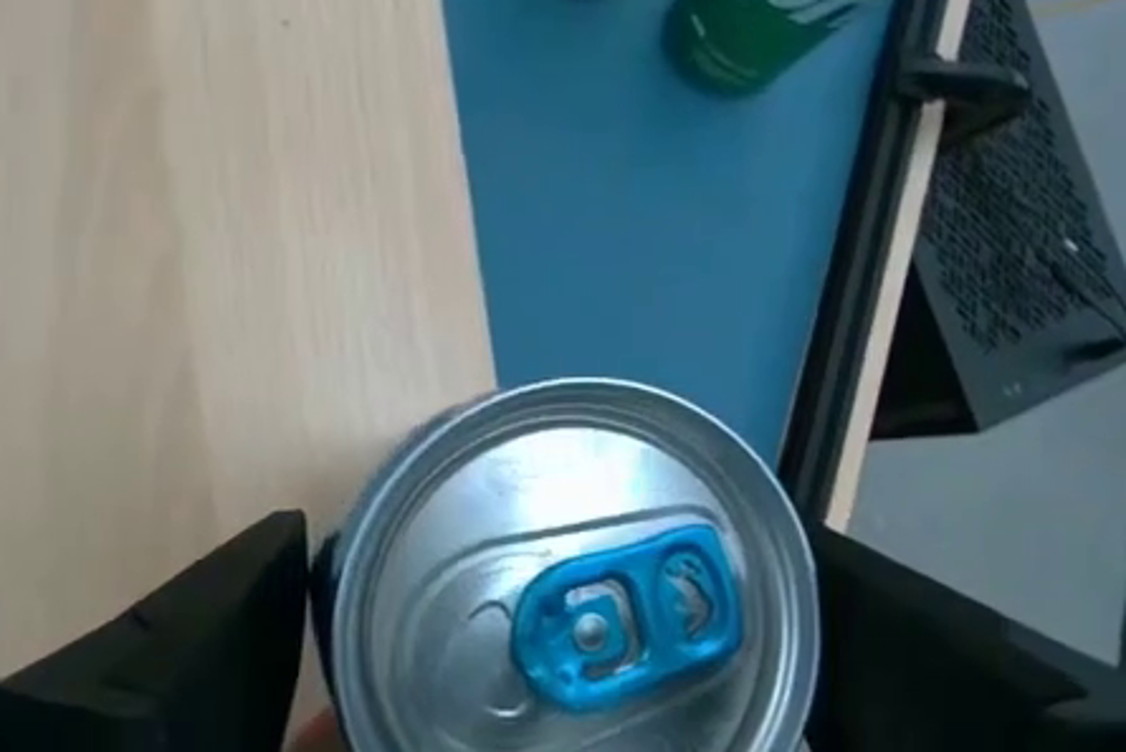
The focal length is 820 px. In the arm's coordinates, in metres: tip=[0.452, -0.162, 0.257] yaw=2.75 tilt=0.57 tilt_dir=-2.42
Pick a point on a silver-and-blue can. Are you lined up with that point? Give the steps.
Silver-and-blue can: at (573, 624)
Where the gripper would land: (544, 551)
Offset right in the image ≈ -0.004 m
Offset up in the image ≈ -0.007 m
Image right, in the arm's axes = (cos(yaw), sin(yaw)) = (cos(2.75), sin(2.75)) = (-0.924, 0.382)
Image up, in the arm's axes = (-sin(yaw), cos(yaw)) = (-0.382, -0.924)
Move = offset right * image right + offset up * image up = -0.004 * (-0.924, 0.382) + (-0.007) * (-0.382, -0.924) = (0.006, 0.005) m
New position = tip + move = (0.452, -0.162) + (0.006, 0.005) = (0.458, -0.157) m
Distance to move = sqrt(0.006^2 + 0.005^2) = 0.008 m
Lined up (within 0.02 m)? 0.008 < 0.02, so yes
